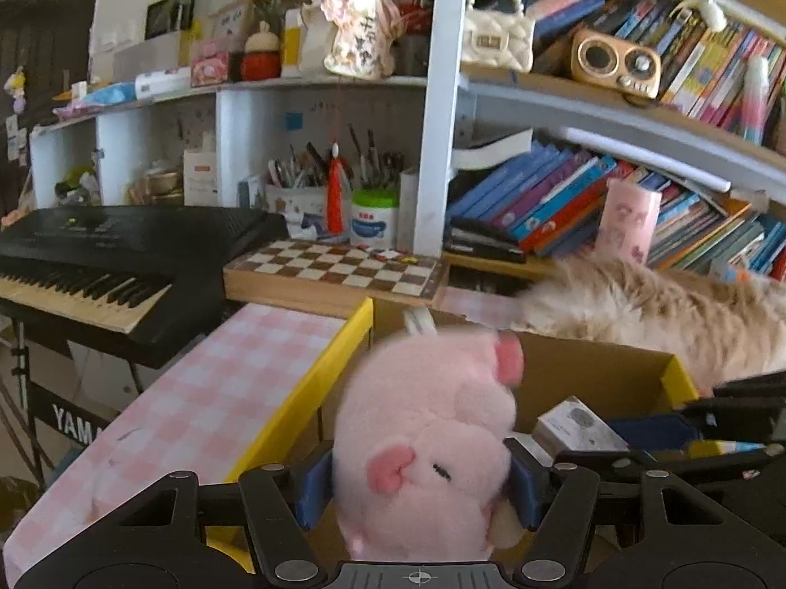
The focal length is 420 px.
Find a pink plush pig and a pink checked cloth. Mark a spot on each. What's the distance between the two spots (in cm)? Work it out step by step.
Pink plush pig: pixel (426, 436), depth: about 11.3 cm
Pink checked cloth: pixel (206, 396), depth: about 36.0 cm
Offset across the image: about 20.7 cm
Depth offset = 36.0 - 11.3 = 24.7 cm
Total distance = sqrt(offset across the image^2 + depth offset^2) = sqrt(20.7^2 + 24.7^2) = 32.2 cm
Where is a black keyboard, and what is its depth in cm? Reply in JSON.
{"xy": [82, 272], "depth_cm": 52.7}
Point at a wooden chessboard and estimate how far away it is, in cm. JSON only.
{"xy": [336, 272], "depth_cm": 51.8}
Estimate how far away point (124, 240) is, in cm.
60.1
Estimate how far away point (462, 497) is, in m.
0.11
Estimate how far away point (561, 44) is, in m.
0.47
